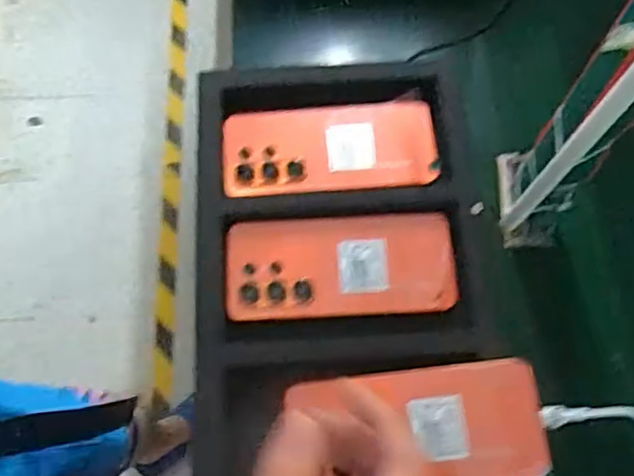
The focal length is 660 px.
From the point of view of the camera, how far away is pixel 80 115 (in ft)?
5.659

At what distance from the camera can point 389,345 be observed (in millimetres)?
475

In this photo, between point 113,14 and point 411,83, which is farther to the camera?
point 113,14

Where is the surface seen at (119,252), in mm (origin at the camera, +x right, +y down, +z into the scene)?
(-473, 34, 1579)

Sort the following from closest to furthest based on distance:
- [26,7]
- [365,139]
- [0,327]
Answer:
[365,139] → [0,327] → [26,7]

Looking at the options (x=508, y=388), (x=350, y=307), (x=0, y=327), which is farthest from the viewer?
(x=0, y=327)

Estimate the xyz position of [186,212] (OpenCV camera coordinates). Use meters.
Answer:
(-0.325, -0.065, 1.643)

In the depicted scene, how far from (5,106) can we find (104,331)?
67.9 centimetres

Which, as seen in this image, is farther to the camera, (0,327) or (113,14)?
(113,14)

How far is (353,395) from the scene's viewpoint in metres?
0.295

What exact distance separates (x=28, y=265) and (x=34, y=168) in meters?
0.256

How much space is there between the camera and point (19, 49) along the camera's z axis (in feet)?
5.892

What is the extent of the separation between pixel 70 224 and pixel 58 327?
0.267 m

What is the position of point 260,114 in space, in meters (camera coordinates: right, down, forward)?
(-0.048, -0.105, 0.559)

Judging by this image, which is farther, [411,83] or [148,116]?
[148,116]

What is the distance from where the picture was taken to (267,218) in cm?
52.4

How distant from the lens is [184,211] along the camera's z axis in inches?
64.66

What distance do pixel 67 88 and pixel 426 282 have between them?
152.5 cm

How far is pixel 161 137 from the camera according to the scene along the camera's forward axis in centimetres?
174.1

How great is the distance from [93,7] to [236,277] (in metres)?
1.646

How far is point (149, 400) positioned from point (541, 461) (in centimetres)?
107.3

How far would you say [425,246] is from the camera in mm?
510

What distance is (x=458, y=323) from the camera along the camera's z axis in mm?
486
